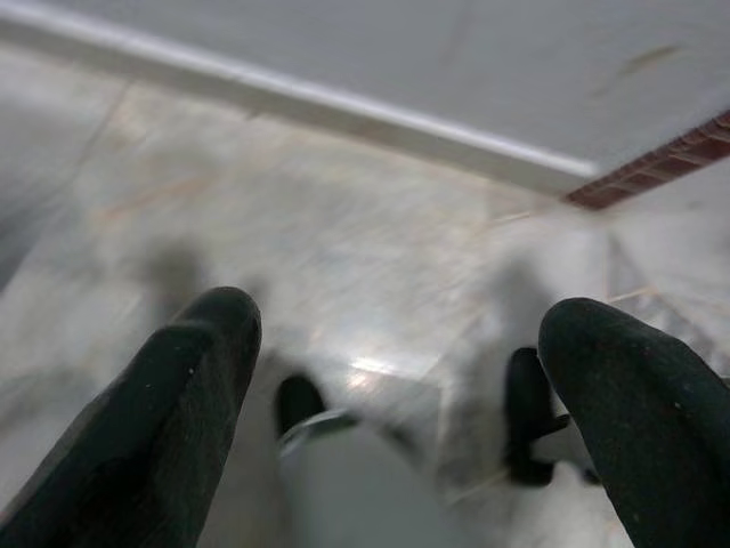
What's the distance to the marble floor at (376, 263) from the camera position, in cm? 67.8 centimeters
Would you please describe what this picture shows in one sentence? A blurry view looks down past two dark gripper fingers at a pale, shiny floor, with someone's dark footwear below and a light wall with a reddish-brown edge above.
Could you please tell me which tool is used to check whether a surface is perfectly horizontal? A spirit level
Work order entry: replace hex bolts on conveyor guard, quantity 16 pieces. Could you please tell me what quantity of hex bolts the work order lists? 16 pieces
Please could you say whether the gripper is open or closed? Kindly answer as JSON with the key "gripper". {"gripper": "open"}
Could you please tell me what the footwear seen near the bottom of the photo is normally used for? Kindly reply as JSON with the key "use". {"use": "covering and protecting the feet while walking or standing"}
